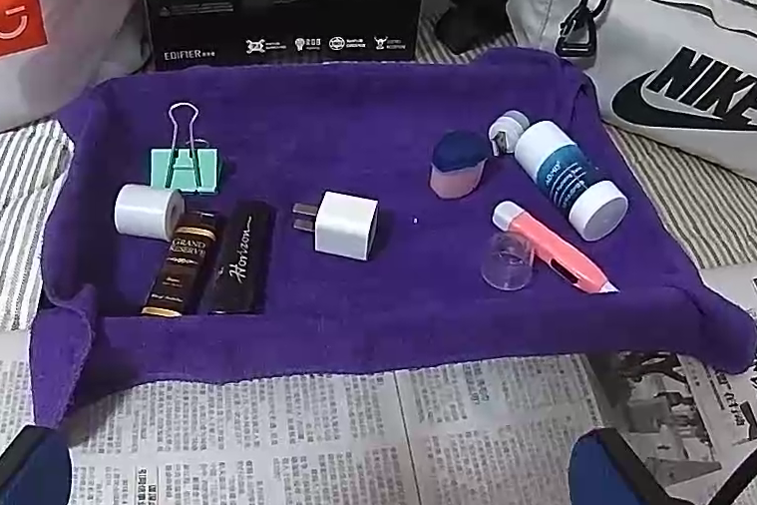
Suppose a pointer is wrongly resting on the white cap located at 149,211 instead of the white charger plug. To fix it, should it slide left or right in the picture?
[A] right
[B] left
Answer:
A
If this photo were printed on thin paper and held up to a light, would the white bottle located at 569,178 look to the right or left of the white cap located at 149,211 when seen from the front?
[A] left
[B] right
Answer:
B
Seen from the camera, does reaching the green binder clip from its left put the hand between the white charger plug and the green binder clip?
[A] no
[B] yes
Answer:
A
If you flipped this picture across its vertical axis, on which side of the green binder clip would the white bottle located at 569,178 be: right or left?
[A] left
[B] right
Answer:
A
